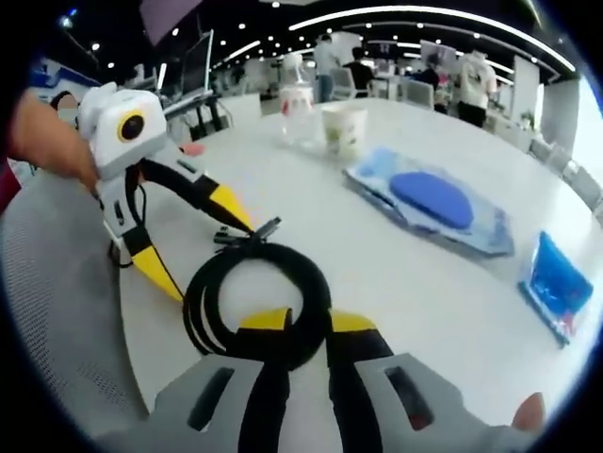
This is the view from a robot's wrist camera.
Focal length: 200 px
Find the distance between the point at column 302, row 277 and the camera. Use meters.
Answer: roughly 0.145 meters
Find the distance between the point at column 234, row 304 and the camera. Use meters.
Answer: roughly 0.135 meters
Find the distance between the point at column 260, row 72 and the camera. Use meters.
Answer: roughly 3.769 meters
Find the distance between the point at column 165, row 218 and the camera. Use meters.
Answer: roughly 0.226 meters
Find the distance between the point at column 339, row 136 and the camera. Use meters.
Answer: roughly 0.263 meters
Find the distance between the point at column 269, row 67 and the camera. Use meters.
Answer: roughly 3.724 meters
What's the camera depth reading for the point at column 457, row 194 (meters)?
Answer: roughly 0.191 meters
